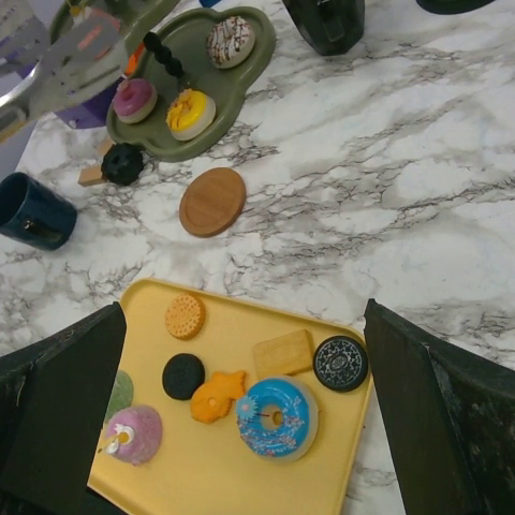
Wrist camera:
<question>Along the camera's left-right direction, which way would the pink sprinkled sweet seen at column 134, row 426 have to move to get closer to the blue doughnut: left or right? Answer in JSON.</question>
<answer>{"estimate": "right"}</answer>
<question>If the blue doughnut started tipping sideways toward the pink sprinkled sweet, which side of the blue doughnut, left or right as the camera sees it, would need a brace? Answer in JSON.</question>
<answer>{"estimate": "left"}</answer>
